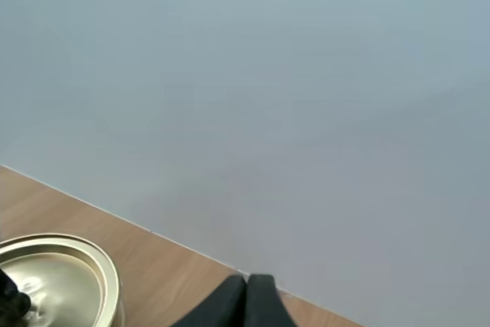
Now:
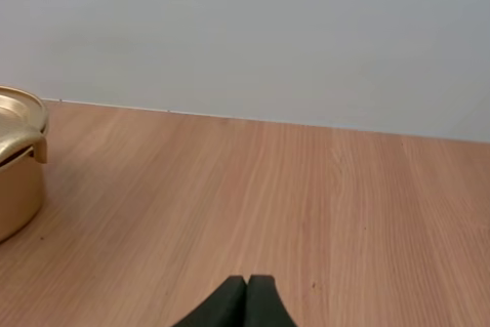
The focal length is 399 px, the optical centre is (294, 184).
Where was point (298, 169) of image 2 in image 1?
out of view
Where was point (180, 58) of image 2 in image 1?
[254, 239]
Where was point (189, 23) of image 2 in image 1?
[266, 218]
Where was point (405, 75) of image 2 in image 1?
[458, 319]
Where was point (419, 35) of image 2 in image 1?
[479, 295]
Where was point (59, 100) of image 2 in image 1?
[152, 232]
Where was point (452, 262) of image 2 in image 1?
out of view
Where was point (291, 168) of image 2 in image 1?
out of view
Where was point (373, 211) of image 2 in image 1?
out of view
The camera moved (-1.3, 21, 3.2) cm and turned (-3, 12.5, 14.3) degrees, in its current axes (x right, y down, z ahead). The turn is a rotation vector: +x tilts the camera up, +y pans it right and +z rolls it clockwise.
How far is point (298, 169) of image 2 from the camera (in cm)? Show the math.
Match in image 1: out of view, so can't triangulate
Depth ≈ 40.4 cm
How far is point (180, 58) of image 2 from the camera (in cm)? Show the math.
Match in image 1: (254, 239)
Lens distortion: small
With the camera's turn undone = (254, 239) rotated by (3, -12.5, -14.3) degrees = (177, 239)
Shift in y = 239 - 58 = 181 px
Pixels from centre = 239 - 184 = 55 px
Depth = (focal length · move down - pixels from centre · move ahead) / shift = (399 · 21 - 55 · 3.2) / 181 = (8379 - 176) / 181 = 8203 / 181 = 45.3 cm
